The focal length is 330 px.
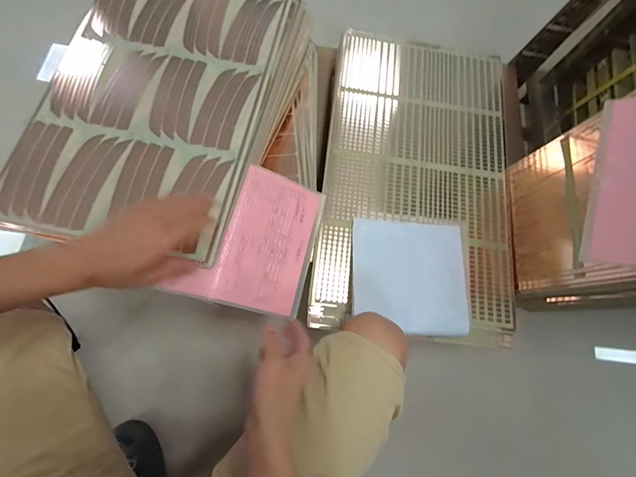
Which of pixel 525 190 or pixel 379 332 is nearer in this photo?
pixel 379 332

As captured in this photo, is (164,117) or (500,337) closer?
(164,117)

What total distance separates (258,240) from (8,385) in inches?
13.71

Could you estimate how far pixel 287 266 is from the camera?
526mm

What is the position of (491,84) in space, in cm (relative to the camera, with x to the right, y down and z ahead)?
(40.3, -35.5, 74.6)

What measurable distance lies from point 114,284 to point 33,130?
13.04 inches

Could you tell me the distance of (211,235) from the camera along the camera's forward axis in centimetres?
46.9

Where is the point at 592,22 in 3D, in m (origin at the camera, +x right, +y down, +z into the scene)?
(0.555, -0.435, 0.649)

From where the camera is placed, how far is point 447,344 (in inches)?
23.61

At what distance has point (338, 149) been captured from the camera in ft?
2.170

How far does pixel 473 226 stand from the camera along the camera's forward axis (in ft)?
2.113

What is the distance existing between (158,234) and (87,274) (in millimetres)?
79

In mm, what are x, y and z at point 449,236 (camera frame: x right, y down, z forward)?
(254, -4, 624)

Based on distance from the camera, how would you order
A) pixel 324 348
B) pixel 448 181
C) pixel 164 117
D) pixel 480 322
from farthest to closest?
1. pixel 448 181
2. pixel 480 322
3. pixel 164 117
4. pixel 324 348

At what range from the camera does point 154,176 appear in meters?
0.494

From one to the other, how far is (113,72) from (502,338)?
836 mm

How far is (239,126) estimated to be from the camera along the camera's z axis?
1.729ft

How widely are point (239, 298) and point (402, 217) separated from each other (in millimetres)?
345

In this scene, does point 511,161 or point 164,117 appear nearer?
point 164,117

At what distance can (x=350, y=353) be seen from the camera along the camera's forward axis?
1.409 ft

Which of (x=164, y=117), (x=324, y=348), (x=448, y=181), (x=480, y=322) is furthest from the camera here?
(x=448, y=181)

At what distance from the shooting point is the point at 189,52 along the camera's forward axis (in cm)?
56.2

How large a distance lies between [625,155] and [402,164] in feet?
1.122
